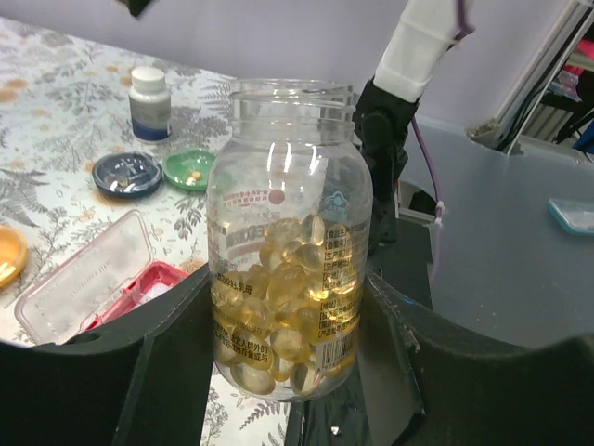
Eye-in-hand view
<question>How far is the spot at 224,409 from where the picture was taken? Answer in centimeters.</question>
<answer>27 centimeters from the camera.</answer>
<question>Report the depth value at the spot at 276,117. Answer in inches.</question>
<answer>I'd say 3 inches.</answer>
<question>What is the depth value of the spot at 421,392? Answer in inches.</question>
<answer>I'd estimate 3 inches.</answer>
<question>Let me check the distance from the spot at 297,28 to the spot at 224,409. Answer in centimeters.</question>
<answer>Around 62 centimeters.</answer>
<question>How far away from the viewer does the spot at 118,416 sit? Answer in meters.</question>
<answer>Estimated at 0.06 meters.</answer>
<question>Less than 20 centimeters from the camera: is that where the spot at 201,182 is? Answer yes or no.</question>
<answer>no</answer>
